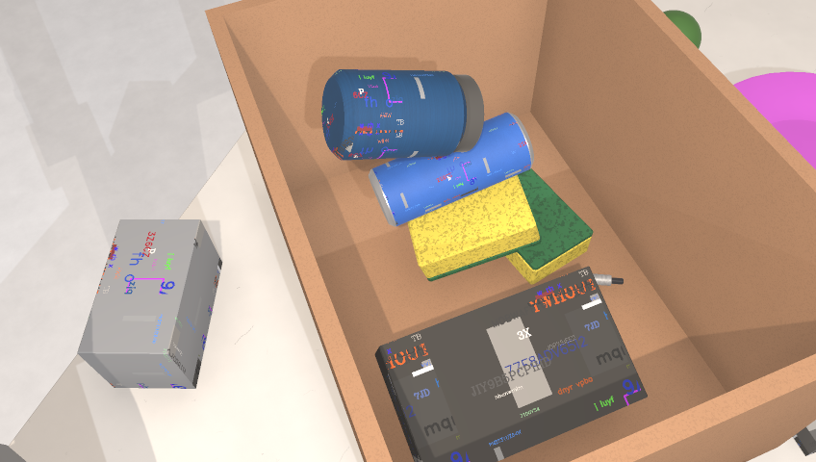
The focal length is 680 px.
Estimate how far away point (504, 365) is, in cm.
48.2
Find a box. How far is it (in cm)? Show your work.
Position in the image: (510, 372)
Endpoints: (398, 418), (619, 334)
Size in the image = sqrt((619 - 398)**2 + (418 - 334)**2) = 236 px
Real size ~ 17.1 cm
Distance = focal length * real size / size in the image = 680 * 17.1 / 236 = 49.3 cm
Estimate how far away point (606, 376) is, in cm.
48.7
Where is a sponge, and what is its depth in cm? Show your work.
Position in the image: (473, 230)
Endpoints: (414, 252), (529, 208)
Size in the image = sqrt((529 - 414)**2 + (252 - 208)**2) = 123 px
Real size ~ 10.5 cm
Distance = focal length * real size / size in the image = 680 * 10.5 / 123 = 58.0 cm
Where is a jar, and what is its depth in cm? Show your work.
Position in the image: (400, 114)
Endpoints: (321, 115), (483, 115)
Size in the image = 483 - 321 = 162 px
Real size ~ 12.1 cm
Distance = focal length * real size / size in the image = 680 * 12.1 / 162 = 50.8 cm
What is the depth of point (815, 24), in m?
0.79
